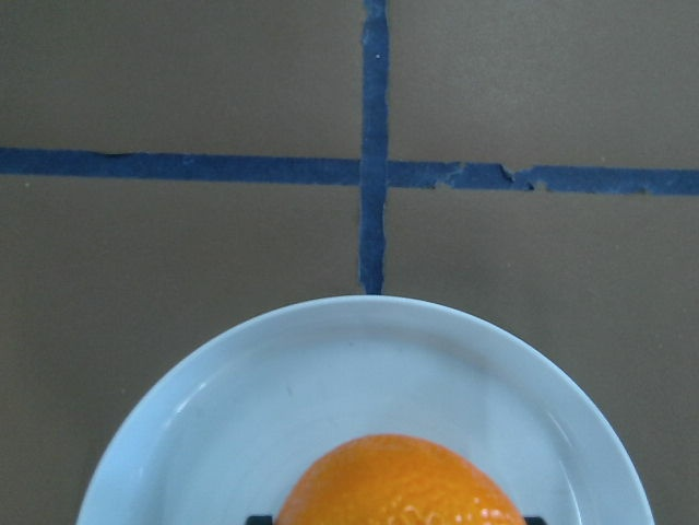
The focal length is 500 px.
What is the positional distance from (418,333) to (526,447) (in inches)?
2.17

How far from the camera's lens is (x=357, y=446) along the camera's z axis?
6.11 inches

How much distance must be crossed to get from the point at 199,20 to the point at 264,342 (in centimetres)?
12.0

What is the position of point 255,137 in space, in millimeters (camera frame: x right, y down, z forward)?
(-35, -45, 184)

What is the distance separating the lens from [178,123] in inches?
7.24

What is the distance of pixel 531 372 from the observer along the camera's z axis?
167 millimetres

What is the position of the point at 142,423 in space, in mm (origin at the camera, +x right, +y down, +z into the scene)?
(-68, 53, 165)

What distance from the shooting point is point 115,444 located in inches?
6.39

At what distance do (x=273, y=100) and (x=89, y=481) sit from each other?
0.151 m

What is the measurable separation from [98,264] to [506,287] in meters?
0.147

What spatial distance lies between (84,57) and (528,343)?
0.192m

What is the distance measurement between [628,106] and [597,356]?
92 mm

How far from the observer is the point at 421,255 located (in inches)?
7.20

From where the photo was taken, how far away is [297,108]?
0.185 meters

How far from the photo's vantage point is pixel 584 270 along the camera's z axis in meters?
0.183

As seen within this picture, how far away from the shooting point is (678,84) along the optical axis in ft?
0.614

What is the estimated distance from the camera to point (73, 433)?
178 mm

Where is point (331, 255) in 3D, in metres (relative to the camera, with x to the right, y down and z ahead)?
(-0.007, -0.002, 0.183)
